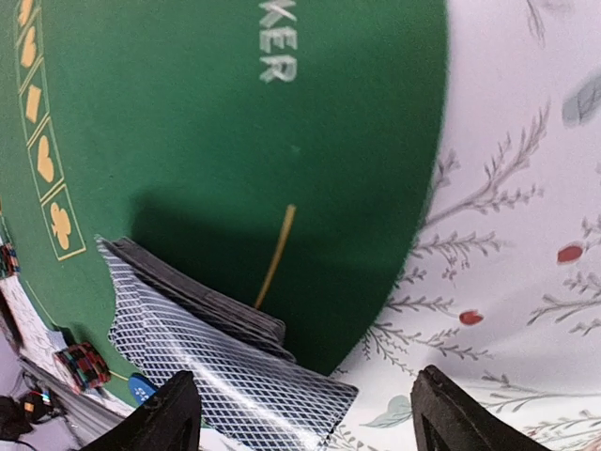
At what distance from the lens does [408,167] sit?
0.266ft

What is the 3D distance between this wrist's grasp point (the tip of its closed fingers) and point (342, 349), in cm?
1.9

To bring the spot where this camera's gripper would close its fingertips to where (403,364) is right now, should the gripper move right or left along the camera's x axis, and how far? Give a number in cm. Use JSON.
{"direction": "right", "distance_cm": 3.4}

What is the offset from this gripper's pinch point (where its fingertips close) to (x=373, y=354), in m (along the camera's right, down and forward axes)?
(0.023, -0.007, 0.010)

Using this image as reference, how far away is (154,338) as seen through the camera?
0.112 metres

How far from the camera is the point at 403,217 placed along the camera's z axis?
85mm

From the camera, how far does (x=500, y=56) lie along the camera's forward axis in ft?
0.209

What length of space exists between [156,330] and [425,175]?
108 millimetres

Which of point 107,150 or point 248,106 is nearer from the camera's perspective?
point 248,106

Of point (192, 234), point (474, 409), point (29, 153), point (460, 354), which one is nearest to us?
point (474, 409)

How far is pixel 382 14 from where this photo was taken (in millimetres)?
71

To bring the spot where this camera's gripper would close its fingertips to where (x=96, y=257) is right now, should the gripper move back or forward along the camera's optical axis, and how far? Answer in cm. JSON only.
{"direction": "forward", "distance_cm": 6.5}

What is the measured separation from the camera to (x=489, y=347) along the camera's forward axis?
0.281 feet

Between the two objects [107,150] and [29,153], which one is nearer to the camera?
[107,150]

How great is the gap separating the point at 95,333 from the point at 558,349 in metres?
0.266

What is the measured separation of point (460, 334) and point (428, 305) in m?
0.015

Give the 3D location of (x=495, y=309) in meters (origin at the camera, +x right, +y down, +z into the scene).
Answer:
(0.058, 0.026, 0.082)

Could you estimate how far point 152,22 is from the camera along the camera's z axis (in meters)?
0.100

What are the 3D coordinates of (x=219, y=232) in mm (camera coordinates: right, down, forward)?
(-30, 3, 113)

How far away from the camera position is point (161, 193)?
0.120 meters

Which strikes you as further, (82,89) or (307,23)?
(82,89)

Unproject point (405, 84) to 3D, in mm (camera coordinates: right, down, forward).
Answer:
(27, -36, 75)

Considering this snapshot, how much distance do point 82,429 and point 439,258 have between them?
2.009 ft

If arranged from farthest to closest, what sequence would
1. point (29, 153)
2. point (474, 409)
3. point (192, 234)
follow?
1. point (29, 153)
2. point (192, 234)
3. point (474, 409)

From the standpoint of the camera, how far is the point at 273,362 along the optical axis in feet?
0.311

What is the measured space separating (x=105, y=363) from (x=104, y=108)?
0.192m
